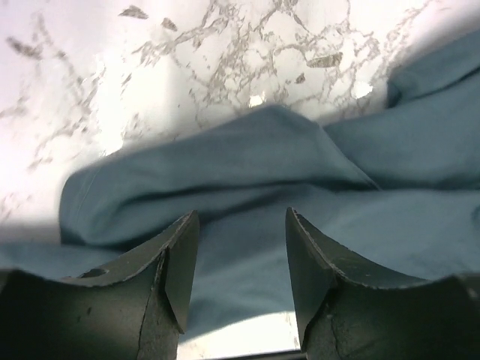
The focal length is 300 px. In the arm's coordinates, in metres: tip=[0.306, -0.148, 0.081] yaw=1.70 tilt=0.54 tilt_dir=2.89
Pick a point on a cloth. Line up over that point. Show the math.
Cloth: at (387, 180)
Where the gripper would land: (223, 177)
Gap right in the image ≈ 0.126 m
Gap up in the image ≈ -0.011 m
Image right, in the arm's axes = (cos(yaw), sin(yaw)) = (cos(1.70), sin(1.70)) = (-0.129, 0.992)
Image up, in the arm's axes = (-sin(yaw), cos(yaw)) = (-0.992, -0.129)
Move = gap right · image right + gap up · image up = 0.126 · (-0.129, 0.992) + (-0.011) · (-0.992, -0.129) = (-0.005, 0.126) m
Goal = tip + move = (0.306, -0.148) + (-0.005, 0.126) = (0.301, -0.022) m
Distance to move = √((-0.005)² + 0.126²) = 0.126 m
Lined up already (within 0.02 m)? 0.126 ≥ 0.02, so no
